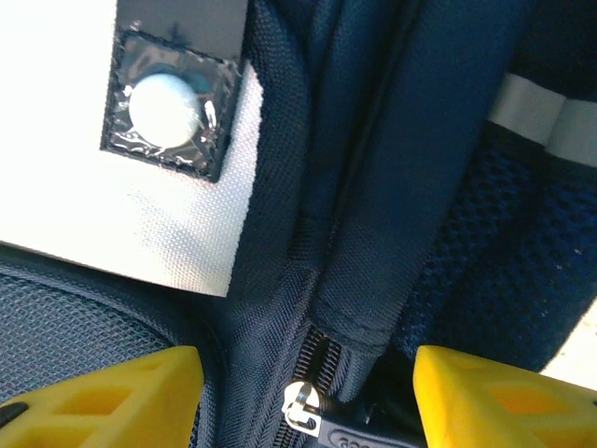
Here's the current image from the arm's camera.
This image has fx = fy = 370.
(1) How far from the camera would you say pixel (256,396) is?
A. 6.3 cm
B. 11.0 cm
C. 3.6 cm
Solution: B
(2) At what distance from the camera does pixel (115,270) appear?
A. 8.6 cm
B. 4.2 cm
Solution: A
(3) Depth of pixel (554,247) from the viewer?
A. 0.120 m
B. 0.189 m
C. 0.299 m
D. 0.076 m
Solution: D
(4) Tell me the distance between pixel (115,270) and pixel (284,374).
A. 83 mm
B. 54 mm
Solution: B
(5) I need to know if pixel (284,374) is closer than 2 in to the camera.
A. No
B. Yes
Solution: A
